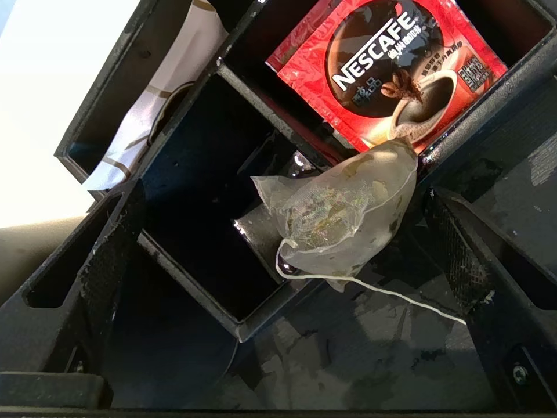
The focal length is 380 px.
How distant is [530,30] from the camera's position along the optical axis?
0.133 meters

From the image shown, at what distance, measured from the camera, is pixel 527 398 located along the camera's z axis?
0.076m

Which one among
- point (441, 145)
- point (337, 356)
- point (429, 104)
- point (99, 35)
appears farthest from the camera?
point (99, 35)

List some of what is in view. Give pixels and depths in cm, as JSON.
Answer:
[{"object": "black compartmented plastic organiser", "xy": [206, 244], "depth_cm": 19.1}]

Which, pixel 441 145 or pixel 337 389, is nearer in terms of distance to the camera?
pixel 441 145

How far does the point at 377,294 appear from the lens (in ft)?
0.667

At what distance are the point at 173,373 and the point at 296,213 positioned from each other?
0.117 m

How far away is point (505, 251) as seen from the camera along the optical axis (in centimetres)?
9.5

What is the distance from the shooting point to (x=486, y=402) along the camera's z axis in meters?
0.187

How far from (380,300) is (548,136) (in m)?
0.106

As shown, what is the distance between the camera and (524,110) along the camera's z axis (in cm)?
17.1

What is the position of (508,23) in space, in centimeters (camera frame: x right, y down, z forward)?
(8.1, -6.5, 13.9)

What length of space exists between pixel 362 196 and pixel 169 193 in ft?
0.340

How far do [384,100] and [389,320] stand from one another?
0.112m

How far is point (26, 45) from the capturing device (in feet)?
1.021

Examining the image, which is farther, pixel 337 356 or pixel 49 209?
pixel 49 209

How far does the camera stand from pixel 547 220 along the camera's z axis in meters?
0.171

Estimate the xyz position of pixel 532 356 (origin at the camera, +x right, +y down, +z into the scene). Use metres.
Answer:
(0.049, 0.028, 0.075)
